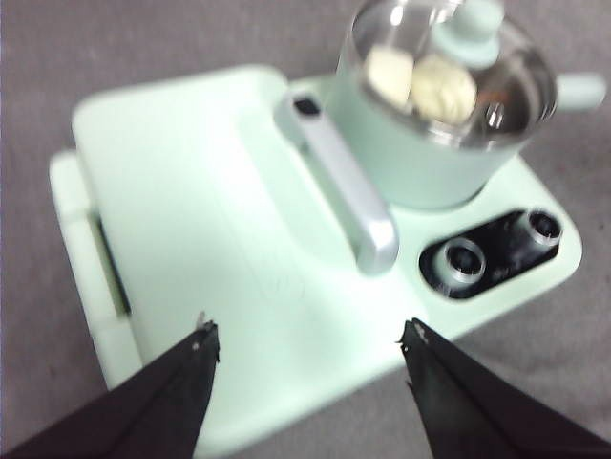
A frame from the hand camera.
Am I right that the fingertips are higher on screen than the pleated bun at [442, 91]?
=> No
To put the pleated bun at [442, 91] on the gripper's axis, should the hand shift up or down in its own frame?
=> Up
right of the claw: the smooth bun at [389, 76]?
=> Yes
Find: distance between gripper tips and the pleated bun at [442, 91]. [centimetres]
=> 26.8 centimetres
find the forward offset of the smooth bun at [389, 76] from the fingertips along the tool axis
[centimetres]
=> 23.5 centimetres
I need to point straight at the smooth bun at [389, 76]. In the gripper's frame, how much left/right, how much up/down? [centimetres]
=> Right: 5.6 centimetres, then up: 6.5 centimetres
